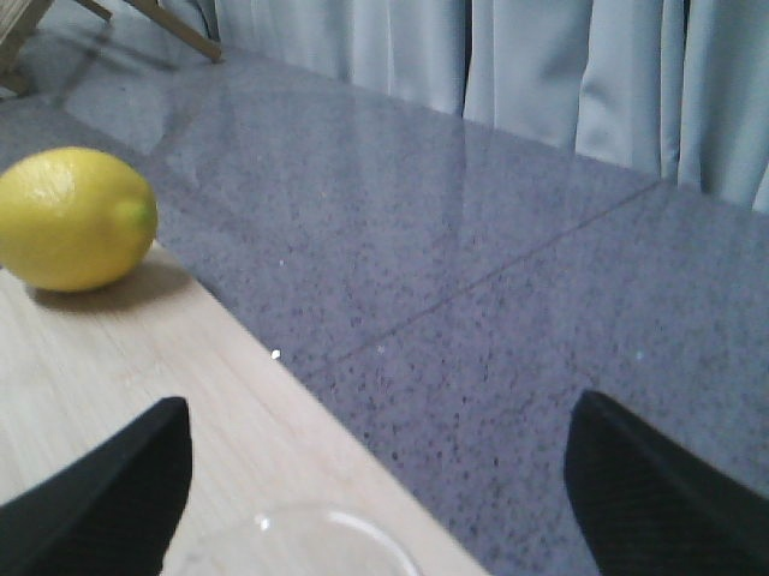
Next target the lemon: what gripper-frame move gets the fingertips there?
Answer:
129 mm left, then 9 mm up, then 147 mm forward.
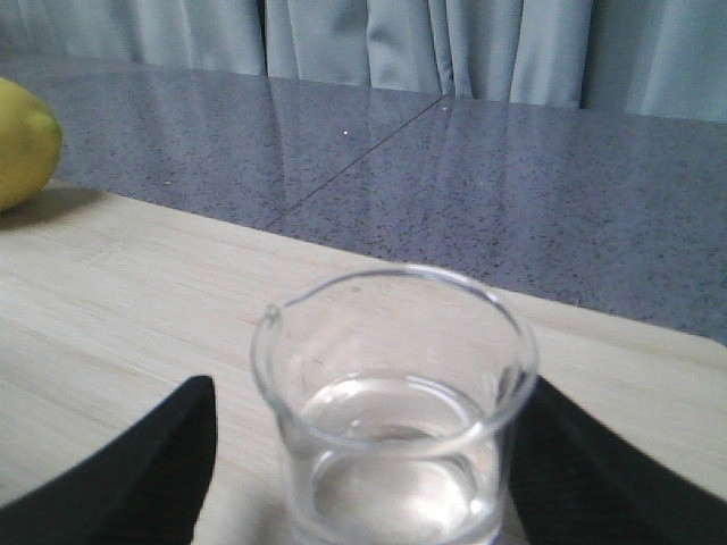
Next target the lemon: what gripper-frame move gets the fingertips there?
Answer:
150 mm left, then 35 mm up, then 160 mm forward.
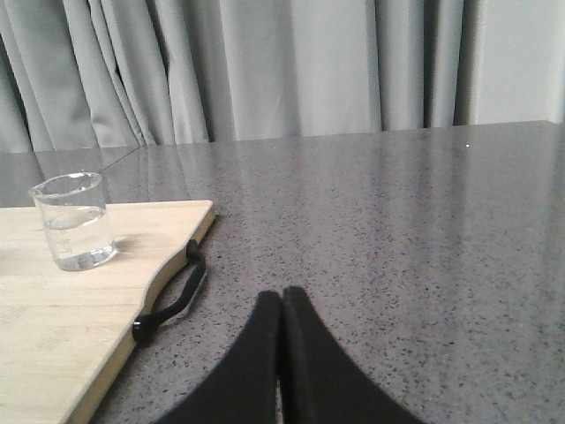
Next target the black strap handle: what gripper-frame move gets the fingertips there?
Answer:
81 mm left, then 85 mm down, then 115 mm forward.
